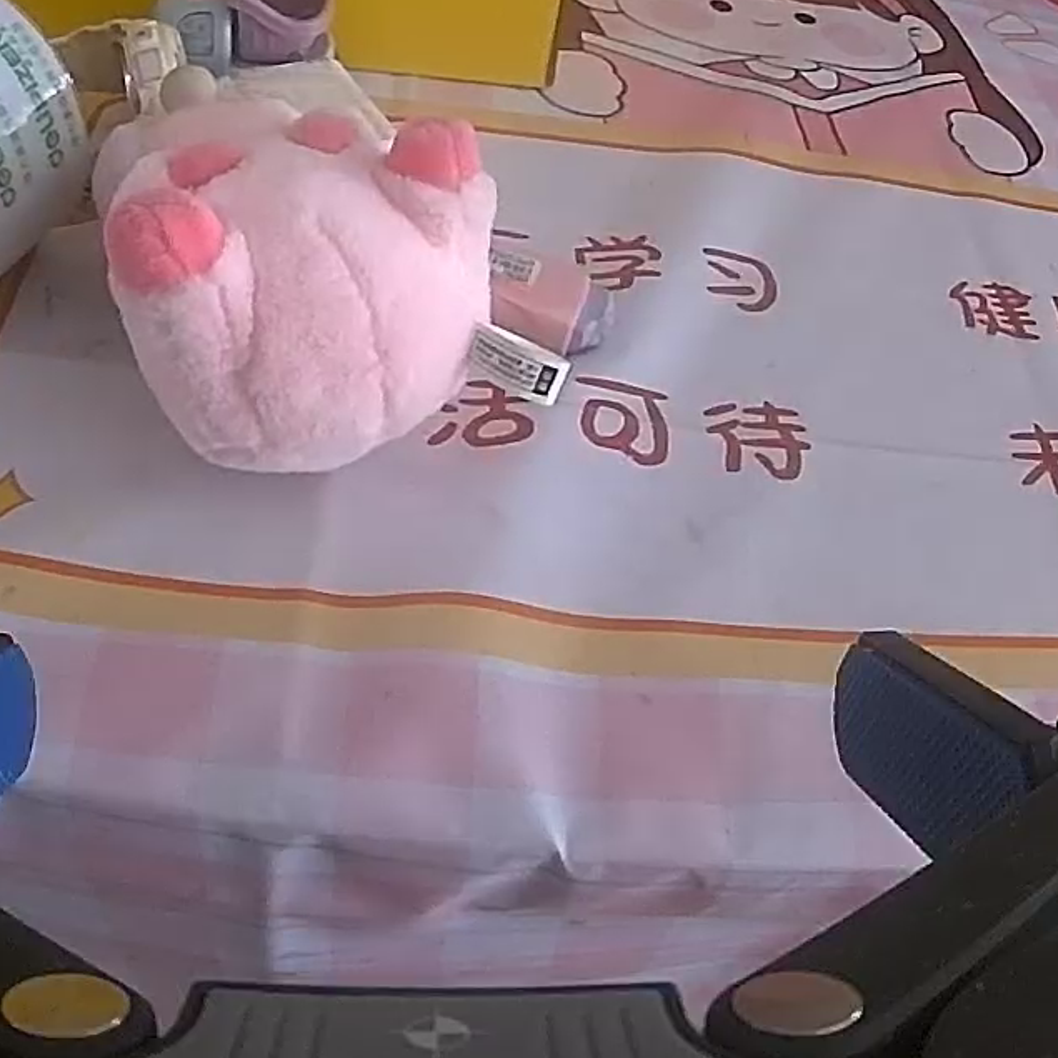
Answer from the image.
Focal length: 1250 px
Which way should the gripper drift, left or right, to bump into the small purple-grey toy at [247, 15]?
A) left
B) right
-> A
Assuming the small purple-grey toy at [247, 15] and the pink plush paw at [305, 282] were identical in real size, which would cover more pixels, the small purple-grey toy at [247, 15] or the pink plush paw at [305, 282]?
A) the small purple-grey toy
B) the pink plush paw
-> B
